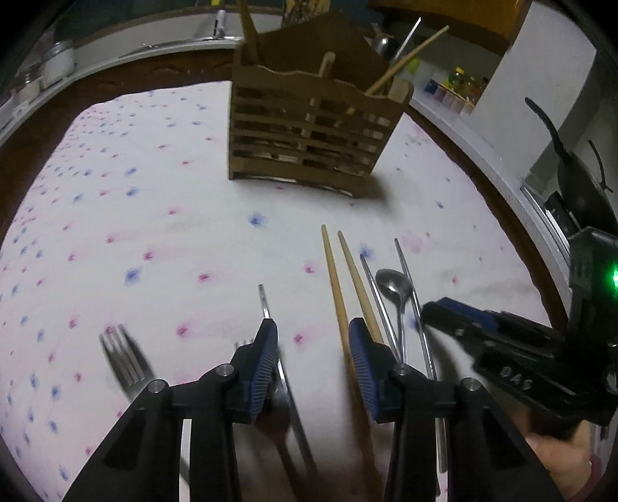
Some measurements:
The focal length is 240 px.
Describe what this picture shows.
A black gripper reaches over a table with a spotted white covering, where chopsticks, a spoon and a fork lie in front of a brown slatted utensil holder, with a kitchen counter behind.
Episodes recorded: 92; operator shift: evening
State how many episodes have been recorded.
92 episodes
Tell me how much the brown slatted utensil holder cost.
Can't tell from the photo.
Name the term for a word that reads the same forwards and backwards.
A palindrome.
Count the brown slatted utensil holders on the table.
One.
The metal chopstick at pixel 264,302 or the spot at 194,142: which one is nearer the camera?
metal chopstick at pixel 264,302
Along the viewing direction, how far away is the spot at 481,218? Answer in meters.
0.315
